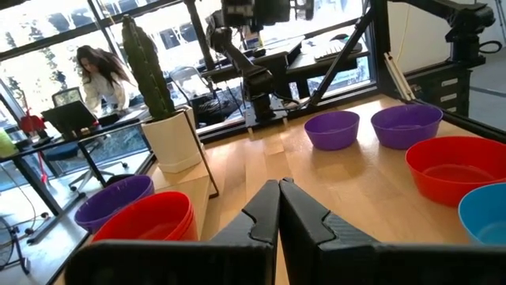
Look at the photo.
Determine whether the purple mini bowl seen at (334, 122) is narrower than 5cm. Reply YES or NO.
NO

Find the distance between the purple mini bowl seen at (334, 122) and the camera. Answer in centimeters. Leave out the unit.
60.3

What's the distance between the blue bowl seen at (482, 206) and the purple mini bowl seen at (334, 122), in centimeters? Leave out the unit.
35.2

